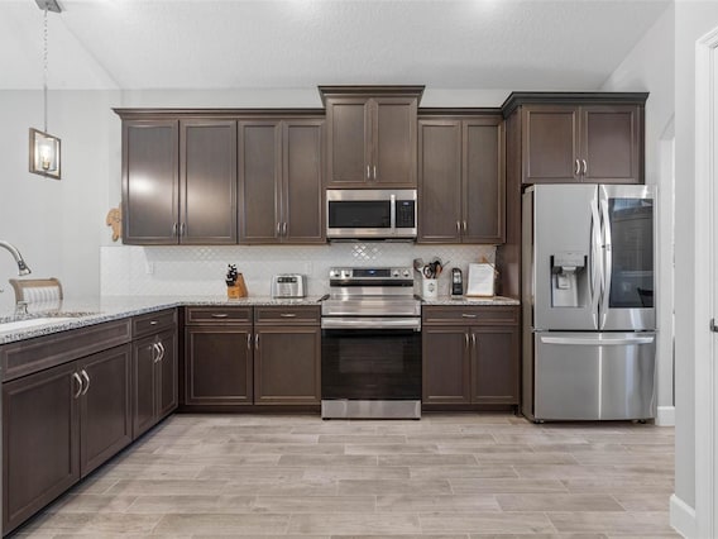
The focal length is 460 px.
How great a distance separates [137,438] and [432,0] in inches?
146

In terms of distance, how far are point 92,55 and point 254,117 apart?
1.54 meters

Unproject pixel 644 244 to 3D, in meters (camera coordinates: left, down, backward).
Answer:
(-2.19, -0.19, -3.53)

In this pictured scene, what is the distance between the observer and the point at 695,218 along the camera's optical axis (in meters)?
2.02

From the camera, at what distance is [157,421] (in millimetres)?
3348

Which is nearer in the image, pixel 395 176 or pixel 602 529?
pixel 602 529

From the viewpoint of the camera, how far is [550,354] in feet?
11.6

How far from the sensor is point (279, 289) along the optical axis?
13.5 ft

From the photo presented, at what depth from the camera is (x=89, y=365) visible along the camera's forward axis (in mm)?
2504

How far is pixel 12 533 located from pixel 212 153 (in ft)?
9.78

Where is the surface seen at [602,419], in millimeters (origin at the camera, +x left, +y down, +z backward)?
(-1859, 1144, -3507)

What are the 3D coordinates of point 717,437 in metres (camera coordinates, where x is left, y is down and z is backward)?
(-1.50, 0.70, -1.92)

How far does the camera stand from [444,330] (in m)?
3.76

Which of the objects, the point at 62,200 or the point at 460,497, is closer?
the point at 460,497

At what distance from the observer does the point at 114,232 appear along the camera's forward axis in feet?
14.5

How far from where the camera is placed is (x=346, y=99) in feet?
12.7

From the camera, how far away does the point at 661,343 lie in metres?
3.57

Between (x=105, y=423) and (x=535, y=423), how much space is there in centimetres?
298

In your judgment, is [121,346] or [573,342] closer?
[121,346]

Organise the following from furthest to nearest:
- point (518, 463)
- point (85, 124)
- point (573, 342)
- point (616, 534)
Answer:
point (85, 124)
point (573, 342)
point (518, 463)
point (616, 534)

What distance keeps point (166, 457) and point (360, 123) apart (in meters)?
2.89

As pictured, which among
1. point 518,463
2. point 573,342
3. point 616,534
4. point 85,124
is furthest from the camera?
point 85,124

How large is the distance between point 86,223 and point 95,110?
109cm
